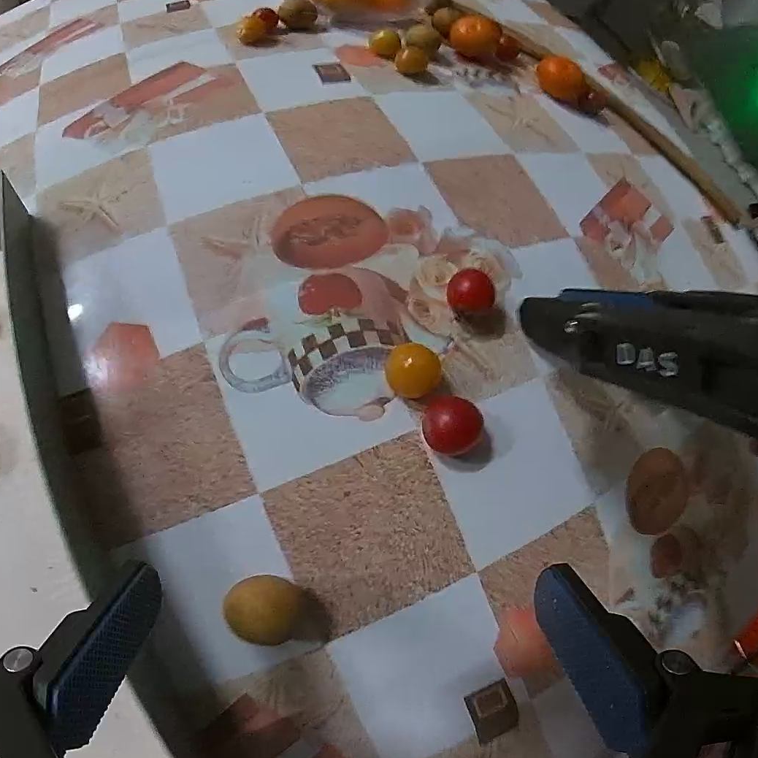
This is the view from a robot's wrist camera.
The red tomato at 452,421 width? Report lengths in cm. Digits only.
2.3
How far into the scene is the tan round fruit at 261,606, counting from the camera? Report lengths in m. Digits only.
0.134
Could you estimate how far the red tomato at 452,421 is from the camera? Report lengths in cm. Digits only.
16.0
